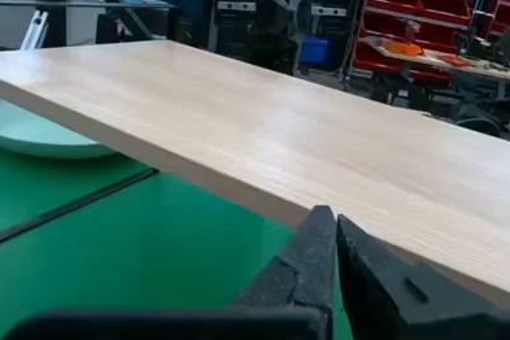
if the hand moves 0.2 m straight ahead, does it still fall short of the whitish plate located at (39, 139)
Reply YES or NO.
YES
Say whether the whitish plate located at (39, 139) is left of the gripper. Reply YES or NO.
YES
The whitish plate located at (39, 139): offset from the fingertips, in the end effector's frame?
left: 0.280 m, then down: 0.094 m, then forward: 0.335 m
